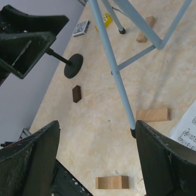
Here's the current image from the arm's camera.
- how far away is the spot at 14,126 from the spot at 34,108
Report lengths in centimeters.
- About 12.1 centimeters, straight-line.
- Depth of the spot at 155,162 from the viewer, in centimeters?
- Maybe 9.7 centimeters.
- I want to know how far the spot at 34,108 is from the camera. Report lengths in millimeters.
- It's about 884 millimeters away.
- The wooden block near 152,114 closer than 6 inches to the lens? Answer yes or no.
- No
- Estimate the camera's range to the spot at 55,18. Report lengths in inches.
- Maybe 12.8 inches.
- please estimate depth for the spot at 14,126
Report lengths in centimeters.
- The depth is 83.8 centimeters.
